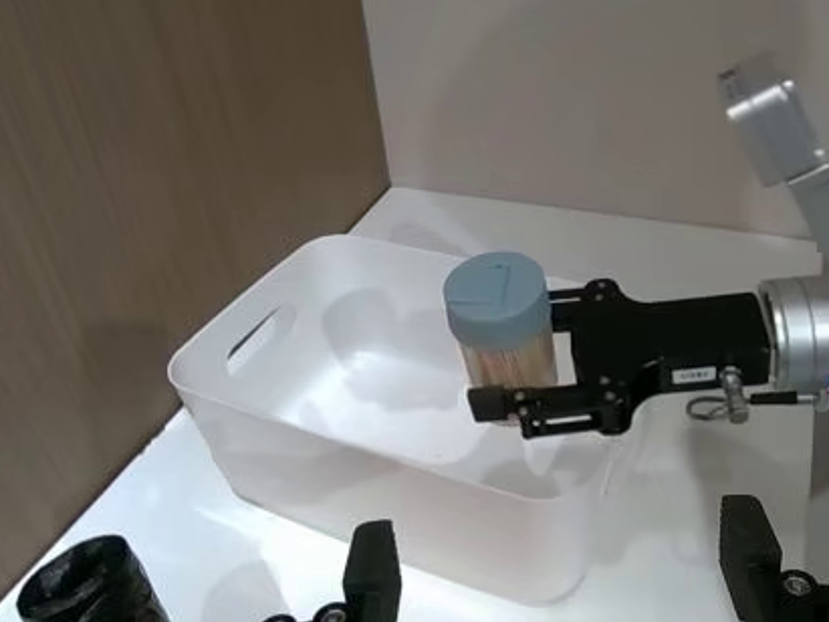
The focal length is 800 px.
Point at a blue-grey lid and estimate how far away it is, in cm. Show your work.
Position in the image: (497, 293)
Endpoints: (446, 300), (547, 300)
Apparent span = 547 − 446 = 101 px
True span ≈ 4.9 cm
Distance from the camera = focal length × true span ÷ apparent span = 800 × 4.9 ÷ 101 = 38.8 cm
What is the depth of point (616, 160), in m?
0.83
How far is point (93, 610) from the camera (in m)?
0.33
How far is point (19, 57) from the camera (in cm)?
47.3
